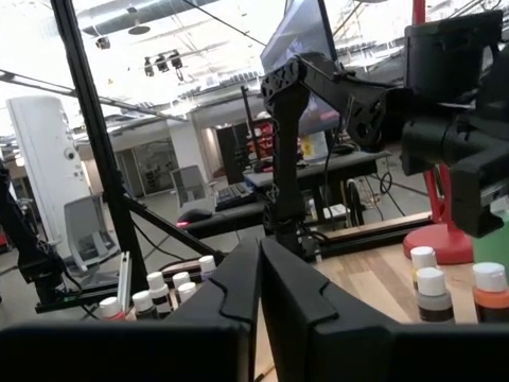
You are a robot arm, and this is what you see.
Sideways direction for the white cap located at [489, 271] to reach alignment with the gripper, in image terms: left.
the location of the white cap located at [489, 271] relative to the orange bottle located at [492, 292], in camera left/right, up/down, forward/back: 0.2cm to the left, 2.1cm up and 0.2cm forward
